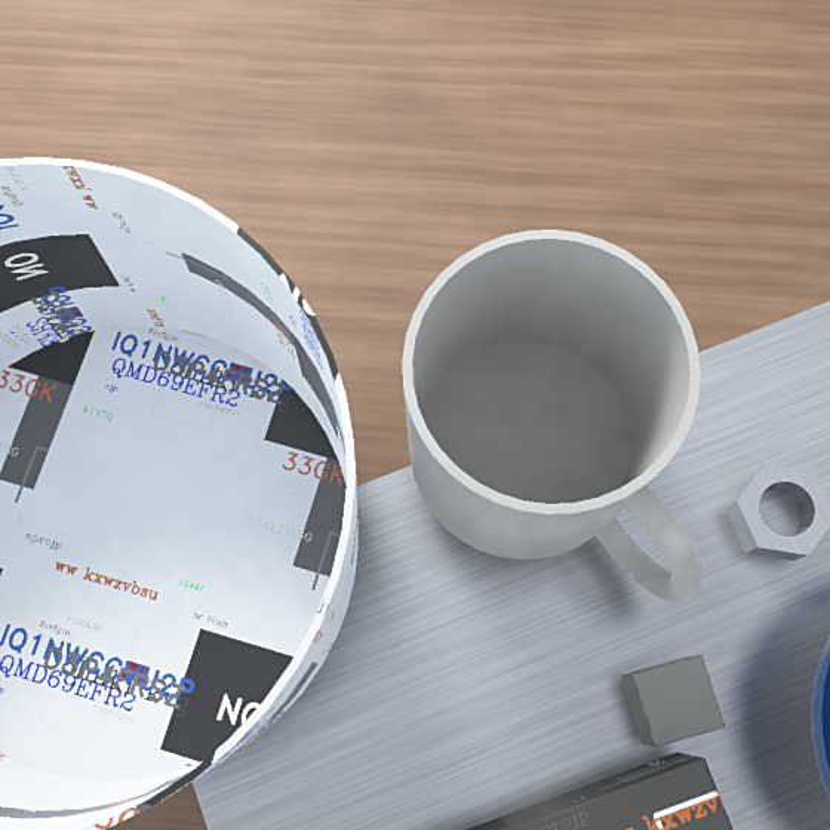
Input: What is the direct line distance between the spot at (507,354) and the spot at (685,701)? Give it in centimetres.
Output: 14.8 cm.
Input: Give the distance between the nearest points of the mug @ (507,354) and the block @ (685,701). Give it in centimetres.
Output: 2.5 cm.
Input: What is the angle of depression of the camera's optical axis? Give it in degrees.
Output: 75°.
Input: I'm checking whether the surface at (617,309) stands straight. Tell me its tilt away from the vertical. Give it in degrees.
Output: 0°.
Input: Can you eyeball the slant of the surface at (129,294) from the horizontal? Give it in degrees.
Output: 86°.
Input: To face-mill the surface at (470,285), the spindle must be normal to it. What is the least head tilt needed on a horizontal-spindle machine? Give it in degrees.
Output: 0°.
